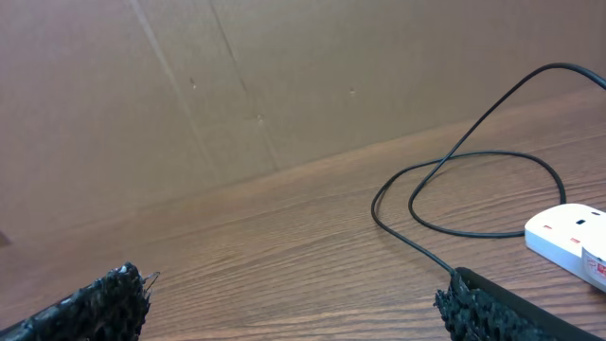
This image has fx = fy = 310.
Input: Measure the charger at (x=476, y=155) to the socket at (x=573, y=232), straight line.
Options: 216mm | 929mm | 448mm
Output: 216mm
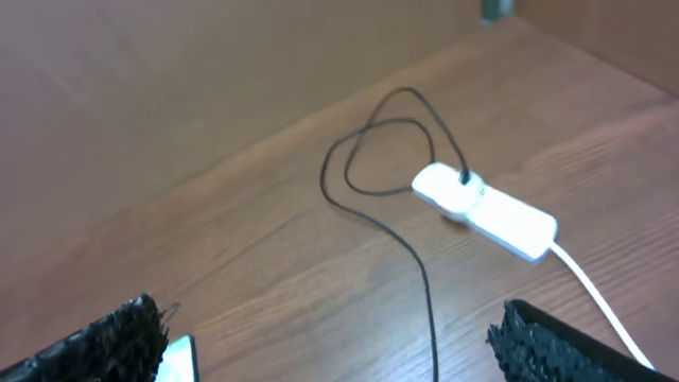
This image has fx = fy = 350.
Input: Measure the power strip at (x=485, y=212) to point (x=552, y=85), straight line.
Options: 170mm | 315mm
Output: 315mm
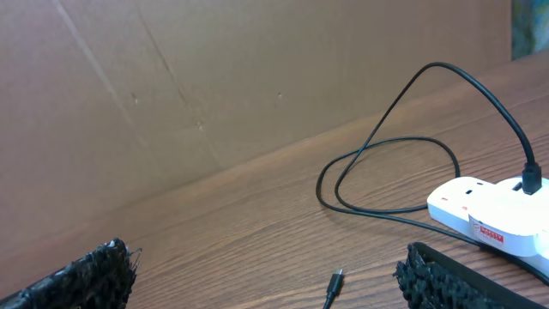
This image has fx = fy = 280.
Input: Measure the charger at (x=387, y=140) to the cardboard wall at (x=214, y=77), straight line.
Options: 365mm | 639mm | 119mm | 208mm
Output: 365mm
